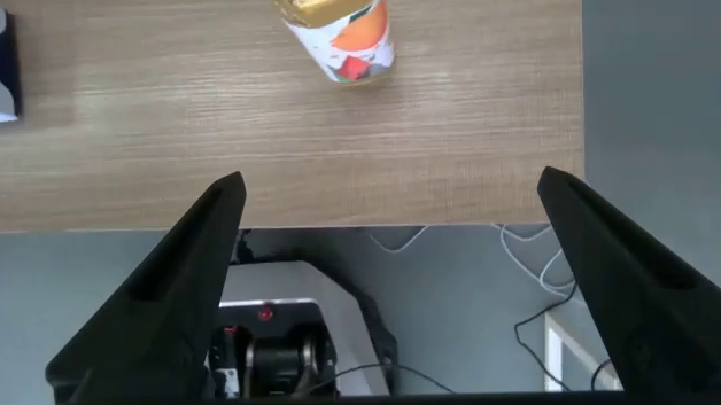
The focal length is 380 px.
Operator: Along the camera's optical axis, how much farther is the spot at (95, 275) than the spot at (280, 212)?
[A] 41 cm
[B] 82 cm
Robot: [B] 82 cm
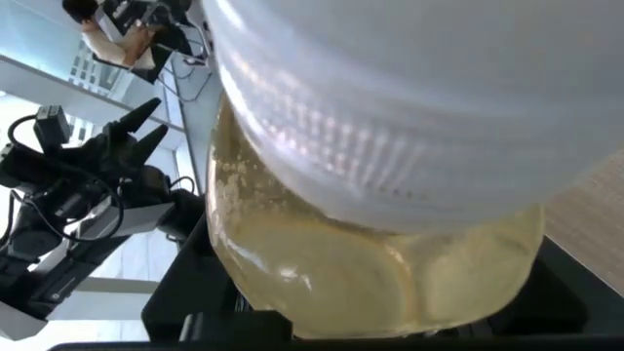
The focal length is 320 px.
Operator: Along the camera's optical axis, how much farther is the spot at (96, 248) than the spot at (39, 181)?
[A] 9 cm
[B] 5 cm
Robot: [A] 9 cm
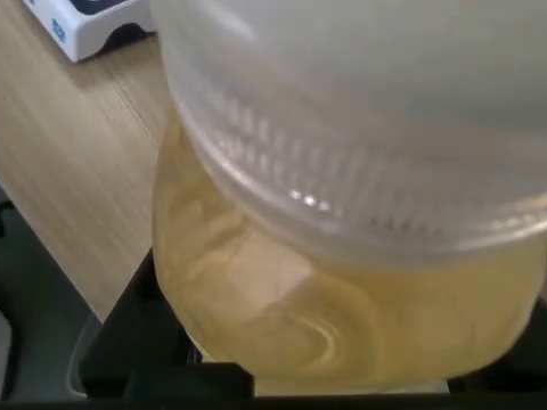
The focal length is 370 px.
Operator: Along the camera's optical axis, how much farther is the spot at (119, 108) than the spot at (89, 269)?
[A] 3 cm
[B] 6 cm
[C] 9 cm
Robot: [B] 6 cm
